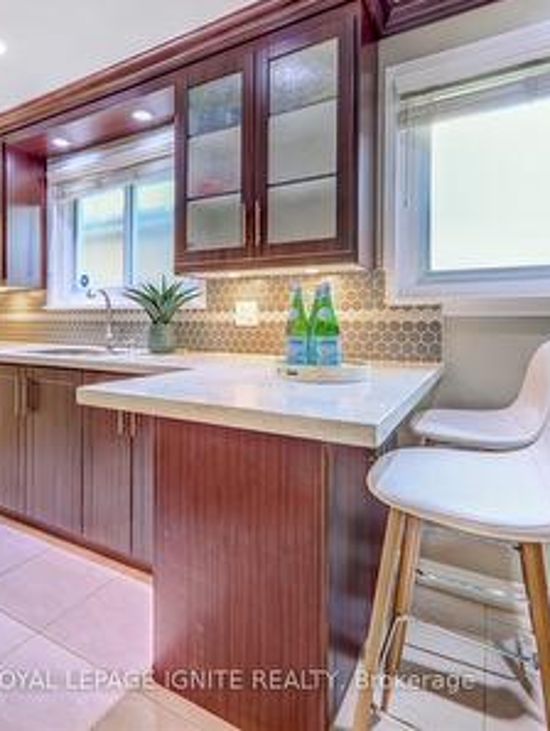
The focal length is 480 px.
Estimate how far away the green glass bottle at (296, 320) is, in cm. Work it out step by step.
Edge pixels: (297, 285), (296, 366)
True span ~ 27.9 cm
Span in pixels = sqrt((297 - 296)**2 + (366 - 285)**2) = 81 px
Depth = focal length * true span / span in pixels = 480 * 27.9 / 81 = 165.3 cm
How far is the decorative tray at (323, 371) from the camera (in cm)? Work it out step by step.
Edge pixels: (278, 372), (368, 373)
True span ~ 28.9 cm
Span in pixels = sqrt((368 - 278)**2 + (373 - 372)**2) = 90 px
Depth = focal length * true span / span in pixels = 480 * 28.9 / 90 = 154.1 cm
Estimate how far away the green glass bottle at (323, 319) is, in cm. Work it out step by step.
Edge pixels: (325, 281), (325, 366)
True span ~ 28.3 cm
Span in pixels = 366 - 281 = 85 px
Depth = focal length * true span / span in pixels = 480 * 28.3 / 85 = 159.8 cm
